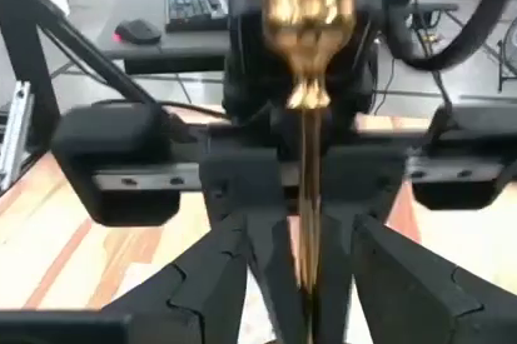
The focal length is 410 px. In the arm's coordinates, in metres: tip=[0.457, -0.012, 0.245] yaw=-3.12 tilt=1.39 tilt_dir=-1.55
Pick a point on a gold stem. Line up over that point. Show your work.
Gold stem: pixel (309, 260)
Going straight down, the gripper lands at: (295, 288)
Error right in the image ≈ 0.005 m
Error up in the image ≈ 0.010 m
Image right, in the arm's axes = (cos(yaw), sin(yaw)) = (cos(-3.12), sin(-3.12)) = (-1.000, -0.022)
Image up, in the arm's axes = (-sin(yaw), cos(yaw)) = (0.022, -1.000)
Move = error right × image right + error up × image up = 0.005 × (-1.000, -0.022) + 0.010 × (0.022, -1.000) = (-0.005, -0.010) m
New position = tip + move = (0.457, -0.012) + (-0.005, -0.010) = (0.452, -0.022) m
Distance to move = √((-0.005)² + (-0.010)²) = 0.011 m
Lined up already (within 0.02 m)? 0.011 < 0.02, so yes
